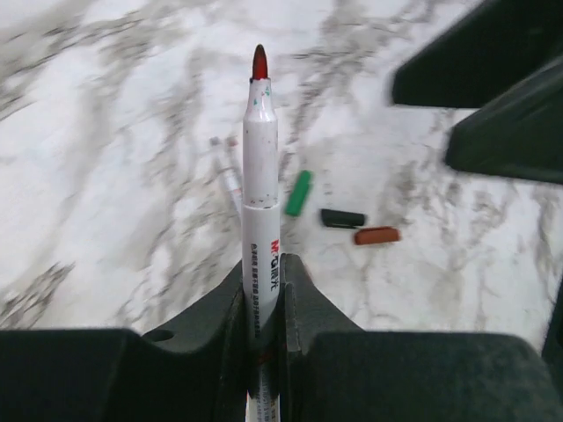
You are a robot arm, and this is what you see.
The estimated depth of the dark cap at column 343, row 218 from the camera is 31.7 cm.
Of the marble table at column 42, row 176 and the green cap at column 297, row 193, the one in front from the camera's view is the marble table.
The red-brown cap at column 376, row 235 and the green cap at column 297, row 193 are 7.8 cm apart.
